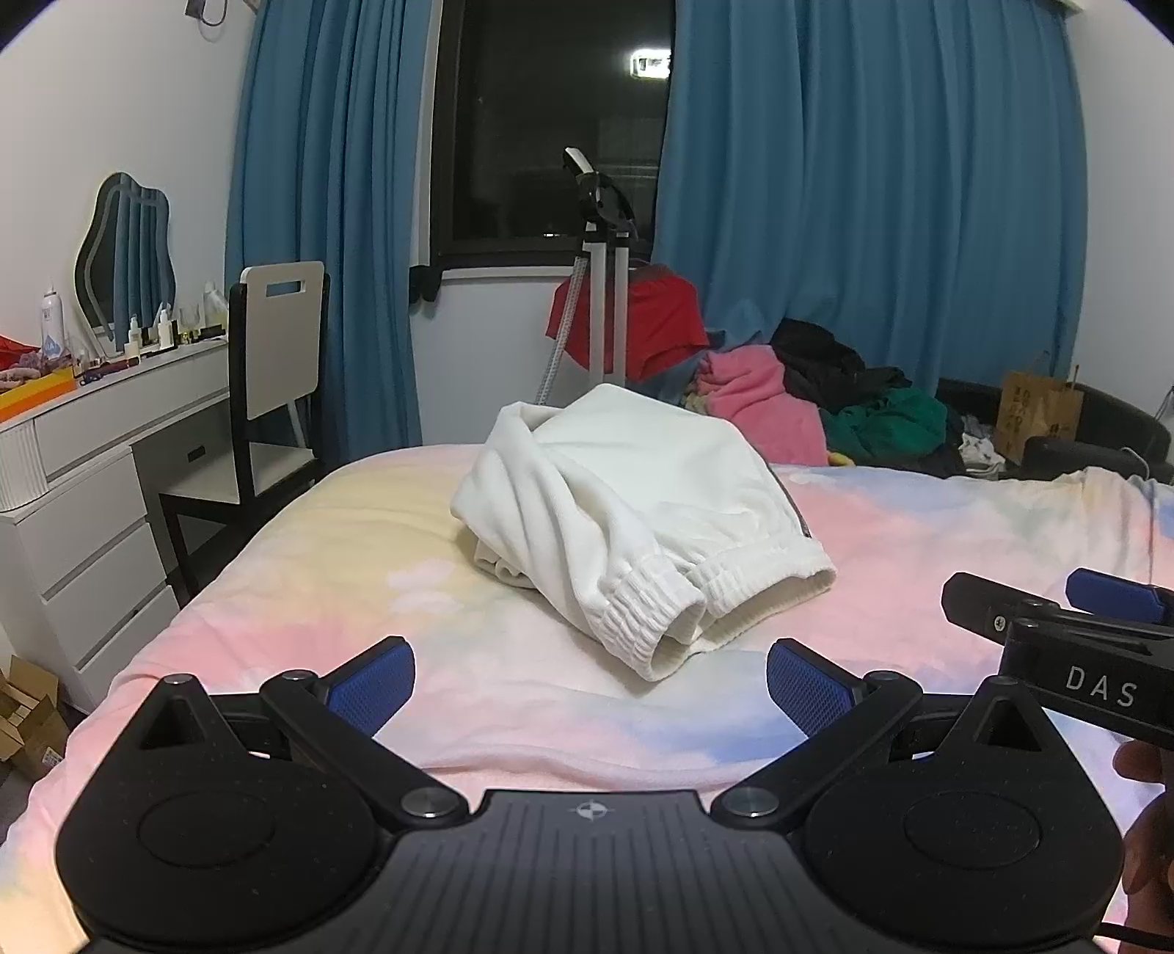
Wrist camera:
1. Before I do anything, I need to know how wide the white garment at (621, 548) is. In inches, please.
roughly 12.1 in
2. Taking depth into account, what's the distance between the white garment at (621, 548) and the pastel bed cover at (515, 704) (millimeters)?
roughly 125 mm
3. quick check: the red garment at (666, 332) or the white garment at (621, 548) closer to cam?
the white garment
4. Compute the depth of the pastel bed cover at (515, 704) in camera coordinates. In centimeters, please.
roughly 33.1 cm
